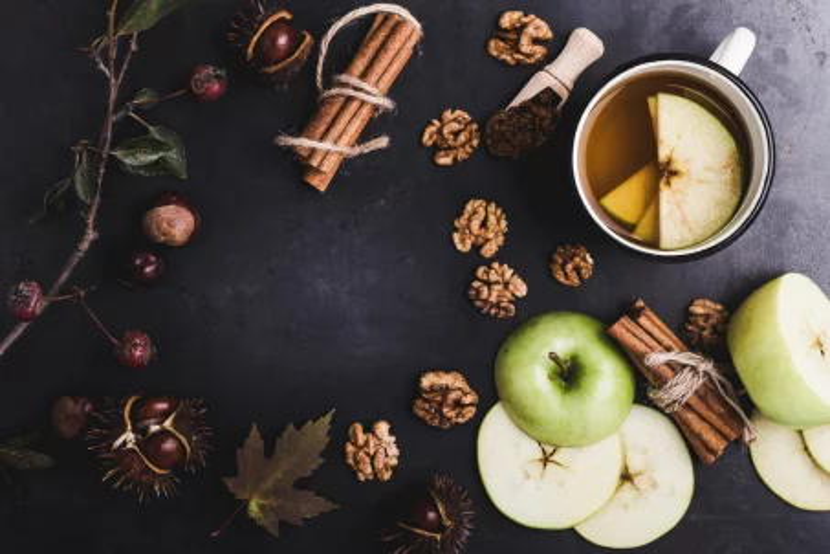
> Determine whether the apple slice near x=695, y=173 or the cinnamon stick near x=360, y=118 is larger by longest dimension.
The cinnamon stick, in real size.
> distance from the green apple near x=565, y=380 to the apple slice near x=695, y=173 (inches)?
It comes to 4.7in.
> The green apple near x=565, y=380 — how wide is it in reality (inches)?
Looks like 2.7in.
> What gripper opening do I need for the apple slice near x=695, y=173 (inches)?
1.4in or so.
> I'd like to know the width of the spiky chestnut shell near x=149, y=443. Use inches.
That'd be about 2.2in.
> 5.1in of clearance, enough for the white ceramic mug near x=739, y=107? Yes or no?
yes
